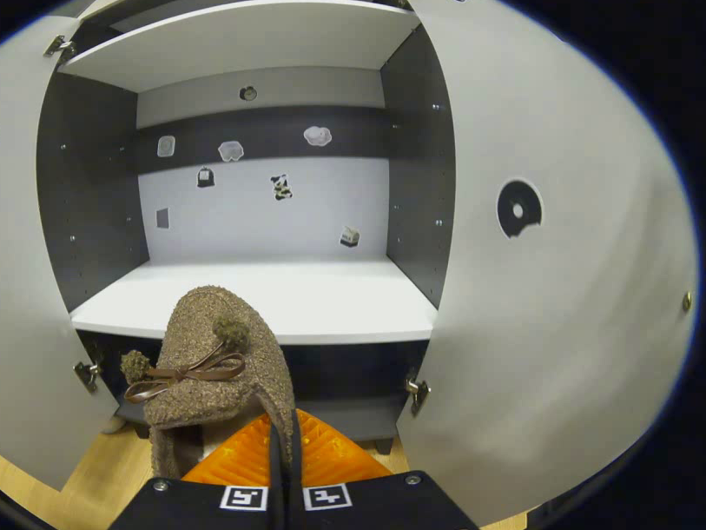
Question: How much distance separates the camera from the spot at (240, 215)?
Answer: 493 millimeters.

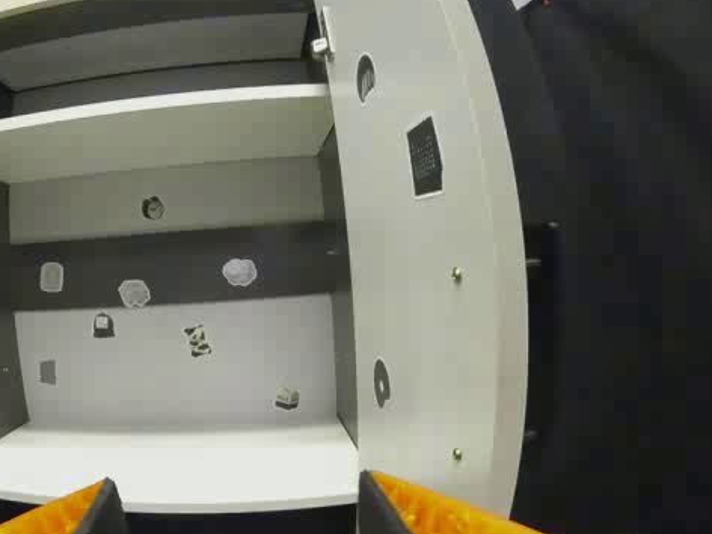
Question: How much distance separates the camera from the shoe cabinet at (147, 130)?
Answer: 474 millimeters.

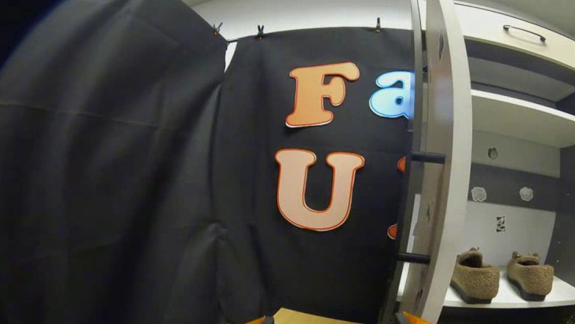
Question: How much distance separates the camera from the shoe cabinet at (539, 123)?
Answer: 395 millimeters.

